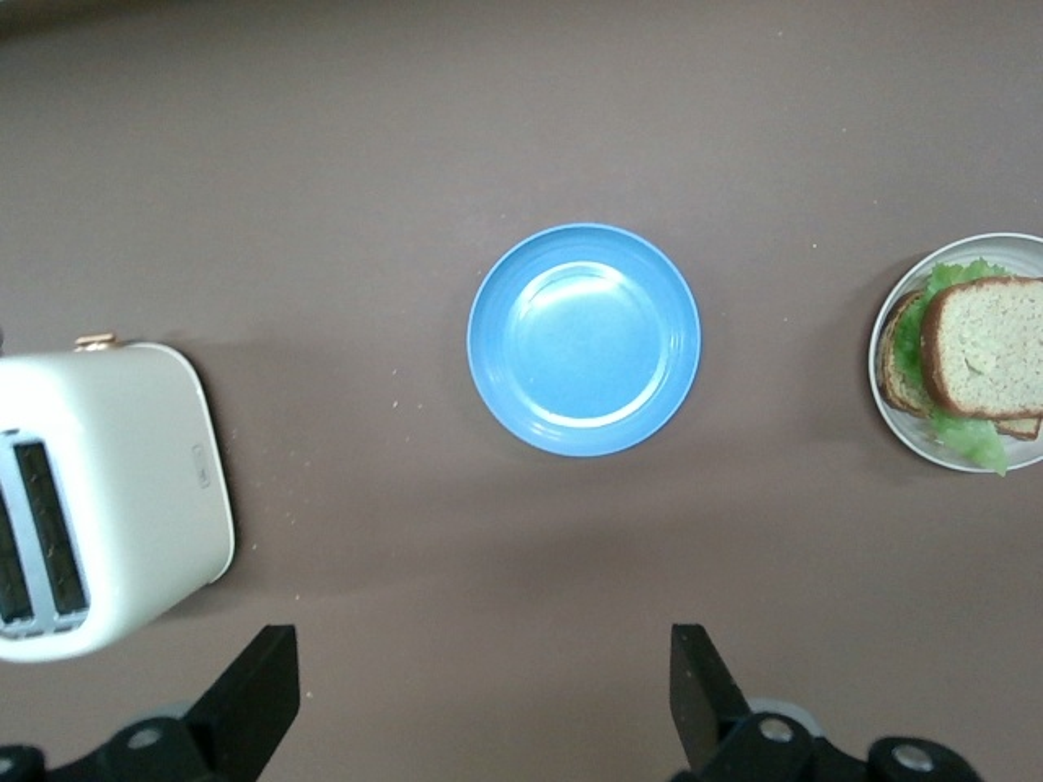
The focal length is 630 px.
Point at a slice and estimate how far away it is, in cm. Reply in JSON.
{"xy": [983, 325], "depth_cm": 48.2}
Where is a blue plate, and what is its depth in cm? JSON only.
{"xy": [584, 334], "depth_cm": 55.5}
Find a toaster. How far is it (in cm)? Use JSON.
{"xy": [114, 492], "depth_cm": 45.3}
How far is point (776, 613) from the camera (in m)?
0.58
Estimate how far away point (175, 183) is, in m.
0.57
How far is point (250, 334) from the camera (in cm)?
58.1
